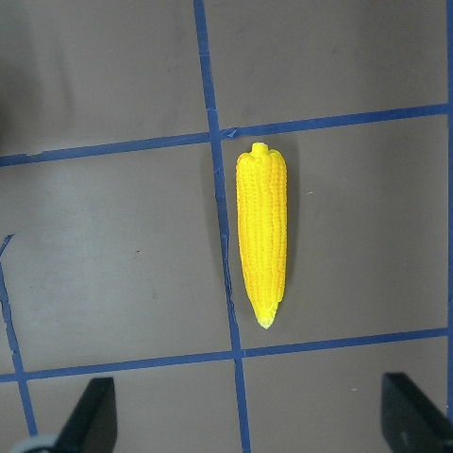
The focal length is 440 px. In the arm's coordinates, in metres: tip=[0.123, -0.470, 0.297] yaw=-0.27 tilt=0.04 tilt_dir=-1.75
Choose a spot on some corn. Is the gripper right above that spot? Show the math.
Corn: pixel (260, 167)
Going straight down, the gripper lands at: (225, 241)
Gap right in the picture ≈ 0.032 m
Gap up in the picture ≈ 0.076 m
Picture right, in the arm's axes = (cos(yaw), sin(yaw)) = (cos(-0.27), sin(-0.27)) = (0.964, -0.267)
Picture up, in the arm's axes = (-sin(yaw), cos(yaw)) = (0.267, 0.964)
Move = gap right * picture right + gap up * picture up = 0.032 * (0.964, -0.267) + 0.076 * (0.267, 0.964) = (0.051, 0.065) m
Goal = tip + move = (0.123, -0.470) + (0.051, 0.065) = (0.174, -0.405) m
Length of the move = sqrt(0.051^2 + 0.065^2) = 0.083 m
Lined up (within 0.02 m)? 0.083 >= 0.02, so no
